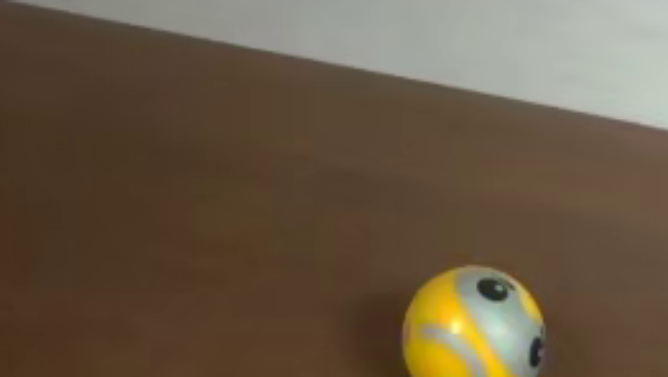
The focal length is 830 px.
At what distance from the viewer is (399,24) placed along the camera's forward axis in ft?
2.02

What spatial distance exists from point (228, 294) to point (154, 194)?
0.10 m

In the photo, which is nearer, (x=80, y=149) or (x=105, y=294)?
(x=105, y=294)

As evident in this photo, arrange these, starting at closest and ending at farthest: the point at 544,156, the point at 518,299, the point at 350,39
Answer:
the point at 518,299 → the point at 544,156 → the point at 350,39

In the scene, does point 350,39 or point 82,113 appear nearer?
point 82,113

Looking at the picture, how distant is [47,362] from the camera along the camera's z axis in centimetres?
35.4

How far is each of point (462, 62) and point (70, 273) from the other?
326 millimetres

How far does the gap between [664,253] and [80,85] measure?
39.2cm

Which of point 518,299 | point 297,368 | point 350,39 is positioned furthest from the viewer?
point 350,39

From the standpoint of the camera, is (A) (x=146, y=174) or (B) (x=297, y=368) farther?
(A) (x=146, y=174)

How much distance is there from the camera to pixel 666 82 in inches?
22.28

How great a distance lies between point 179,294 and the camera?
395 millimetres

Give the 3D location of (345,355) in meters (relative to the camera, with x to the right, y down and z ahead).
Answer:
(0.006, 0.073, 0.360)

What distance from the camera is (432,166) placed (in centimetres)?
51.3

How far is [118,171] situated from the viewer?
0.49m

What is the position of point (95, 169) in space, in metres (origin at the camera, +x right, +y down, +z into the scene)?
(-0.129, -0.009, 0.494)

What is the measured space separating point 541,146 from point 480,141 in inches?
1.62

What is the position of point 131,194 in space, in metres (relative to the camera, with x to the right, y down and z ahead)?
(-0.106, 0.005, 0.471)

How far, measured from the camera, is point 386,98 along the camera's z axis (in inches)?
23.54

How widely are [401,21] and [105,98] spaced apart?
209mm

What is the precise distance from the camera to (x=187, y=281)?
0.41 m

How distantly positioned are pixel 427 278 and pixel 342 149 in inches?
5.60

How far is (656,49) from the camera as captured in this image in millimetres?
559
